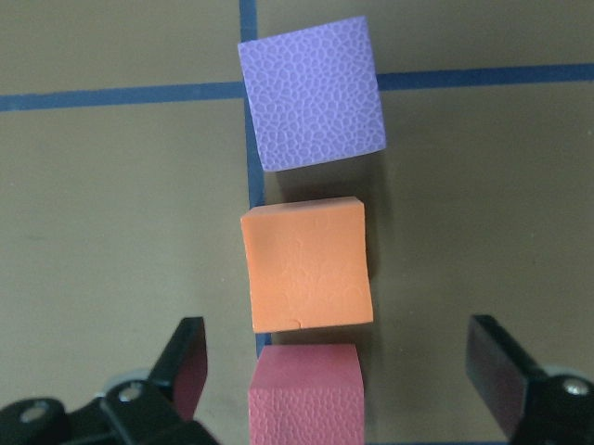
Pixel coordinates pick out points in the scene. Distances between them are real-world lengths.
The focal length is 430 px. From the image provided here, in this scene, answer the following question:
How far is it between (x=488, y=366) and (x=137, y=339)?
0.23 meters

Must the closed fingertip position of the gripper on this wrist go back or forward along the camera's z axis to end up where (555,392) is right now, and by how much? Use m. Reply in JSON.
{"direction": "back", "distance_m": 0.059}

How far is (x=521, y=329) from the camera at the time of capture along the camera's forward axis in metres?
0.27

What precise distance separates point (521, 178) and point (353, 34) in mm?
140

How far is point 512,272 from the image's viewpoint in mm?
268

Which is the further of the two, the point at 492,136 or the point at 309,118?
the point at 492,136

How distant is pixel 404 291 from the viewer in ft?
0.89

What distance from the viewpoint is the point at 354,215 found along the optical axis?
20.7cm

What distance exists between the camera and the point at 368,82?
0.20 metres

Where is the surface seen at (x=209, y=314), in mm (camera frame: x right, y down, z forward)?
(-61, 60, 279)

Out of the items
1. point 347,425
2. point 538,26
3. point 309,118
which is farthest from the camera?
point 538,26

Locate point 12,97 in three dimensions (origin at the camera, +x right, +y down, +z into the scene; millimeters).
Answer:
(-180, -76, 266)

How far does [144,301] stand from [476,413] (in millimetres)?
228

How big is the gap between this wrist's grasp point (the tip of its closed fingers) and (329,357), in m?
0.11

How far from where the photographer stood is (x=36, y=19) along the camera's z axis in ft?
0.85

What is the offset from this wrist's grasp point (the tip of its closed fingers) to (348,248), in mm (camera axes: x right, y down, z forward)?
(10, -25, 52)

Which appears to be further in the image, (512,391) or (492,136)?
(492,136)

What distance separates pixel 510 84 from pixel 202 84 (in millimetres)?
181

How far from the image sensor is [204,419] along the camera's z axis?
287 mm

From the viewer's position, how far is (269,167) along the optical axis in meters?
0.20

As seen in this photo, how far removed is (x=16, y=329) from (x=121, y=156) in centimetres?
13.8

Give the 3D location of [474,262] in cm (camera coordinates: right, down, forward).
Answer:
(10.5, 2.6, 26.8)

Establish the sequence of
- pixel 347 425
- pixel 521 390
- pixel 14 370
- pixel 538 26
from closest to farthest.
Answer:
pixel 521 390
pixel 347 425
pixel 538 26
pixel 14 370

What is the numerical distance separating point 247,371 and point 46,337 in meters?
0.14

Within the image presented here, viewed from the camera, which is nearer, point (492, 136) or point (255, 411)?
point (255, 411)

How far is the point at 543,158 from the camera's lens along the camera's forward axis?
0.26 m

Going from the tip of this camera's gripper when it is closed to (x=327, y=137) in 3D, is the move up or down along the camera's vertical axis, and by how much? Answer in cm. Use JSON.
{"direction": "up", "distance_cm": 7.7}
